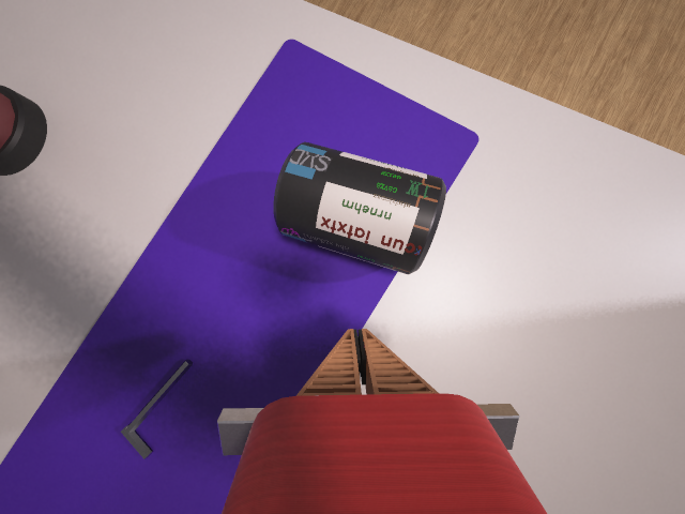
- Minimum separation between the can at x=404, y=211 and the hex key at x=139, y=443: 14.5 cm
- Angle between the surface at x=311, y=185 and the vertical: 84 deg
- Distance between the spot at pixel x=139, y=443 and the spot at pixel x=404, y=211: 29.7 cm
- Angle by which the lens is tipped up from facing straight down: 8 deg
